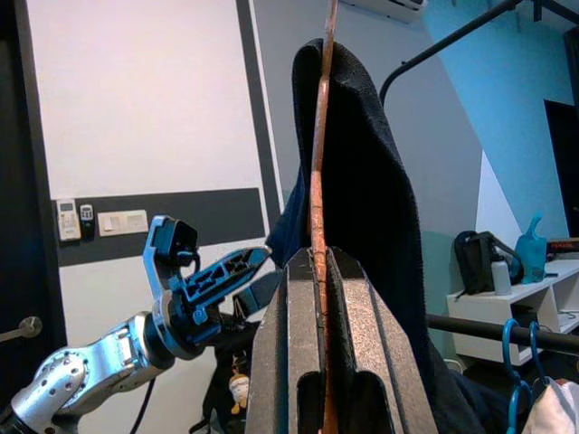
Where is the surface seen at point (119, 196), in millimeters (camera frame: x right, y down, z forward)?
(-529, -50, 1109)

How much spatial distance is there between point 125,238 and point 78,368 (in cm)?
85.7

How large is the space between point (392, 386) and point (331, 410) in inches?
0.67

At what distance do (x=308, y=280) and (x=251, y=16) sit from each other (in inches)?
61.07

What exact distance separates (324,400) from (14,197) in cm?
120.3

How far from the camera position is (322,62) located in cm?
12.7

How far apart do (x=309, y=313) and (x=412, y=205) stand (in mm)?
61

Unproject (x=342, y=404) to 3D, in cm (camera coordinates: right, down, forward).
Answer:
(1.0, 3.7, 7.0)

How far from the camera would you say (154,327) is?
310 mm

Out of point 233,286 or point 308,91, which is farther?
point 233,286

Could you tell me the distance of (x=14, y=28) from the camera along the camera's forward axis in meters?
1.02

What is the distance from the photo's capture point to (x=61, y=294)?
1.04 metres

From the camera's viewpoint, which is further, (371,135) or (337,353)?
(371,135)

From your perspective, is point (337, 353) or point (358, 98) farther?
point (358, 98)

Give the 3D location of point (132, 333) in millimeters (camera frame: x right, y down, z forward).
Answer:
(-140, 106, 317)

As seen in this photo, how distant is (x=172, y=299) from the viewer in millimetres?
311

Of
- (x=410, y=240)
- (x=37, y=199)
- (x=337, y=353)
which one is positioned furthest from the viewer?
(x=37, y=199)

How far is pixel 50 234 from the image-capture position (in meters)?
1.01

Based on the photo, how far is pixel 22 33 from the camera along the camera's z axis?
1018 mm

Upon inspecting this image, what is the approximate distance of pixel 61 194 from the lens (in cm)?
103.1

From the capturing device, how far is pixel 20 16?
101.7 cm

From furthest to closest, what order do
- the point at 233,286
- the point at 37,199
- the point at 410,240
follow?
the point at 37,199
the point at 233,286
the point at 410,240
